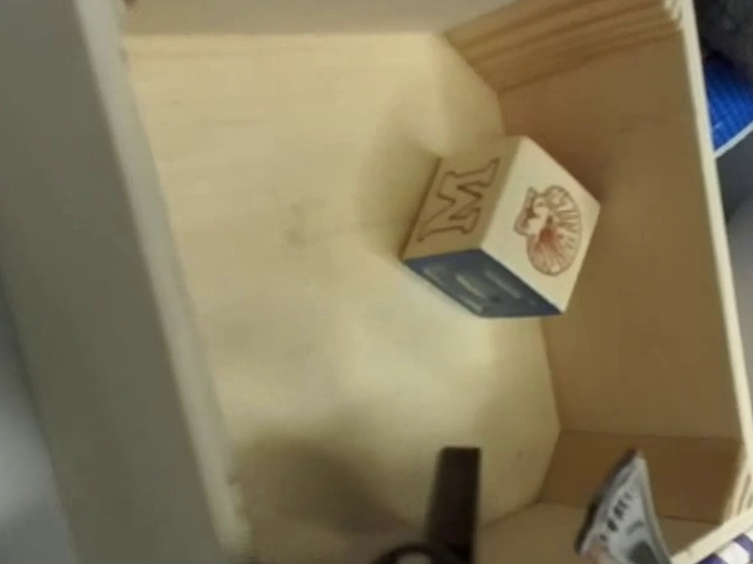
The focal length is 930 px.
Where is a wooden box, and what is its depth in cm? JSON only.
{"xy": [219, 85], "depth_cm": 18.8}
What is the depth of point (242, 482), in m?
0.193
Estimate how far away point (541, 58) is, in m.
0.221
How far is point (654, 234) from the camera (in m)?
0.217
